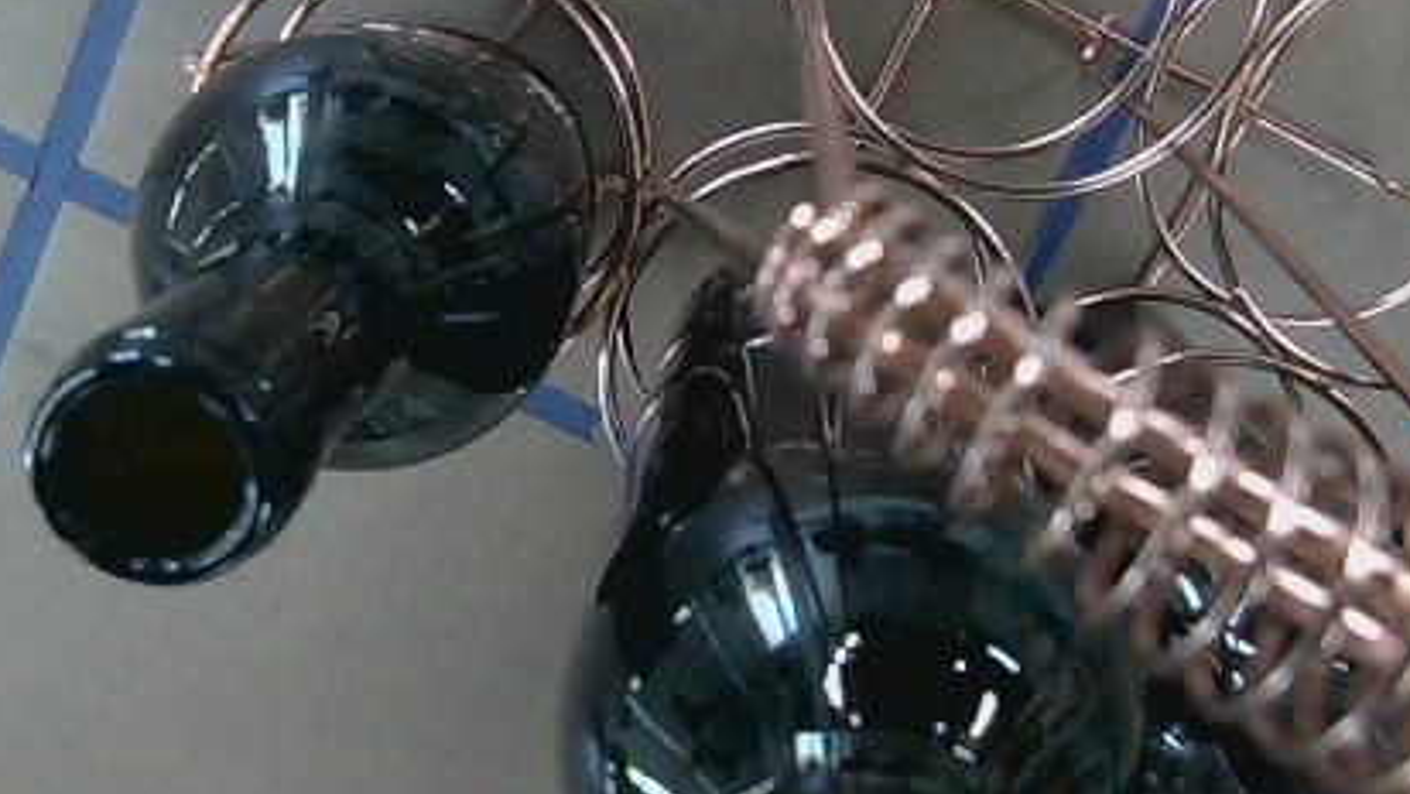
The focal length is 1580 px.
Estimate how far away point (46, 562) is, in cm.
43.7
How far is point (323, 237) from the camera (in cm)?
22.1
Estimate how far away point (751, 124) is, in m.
0.405
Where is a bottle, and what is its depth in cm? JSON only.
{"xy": [361, 227], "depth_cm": 22.7}
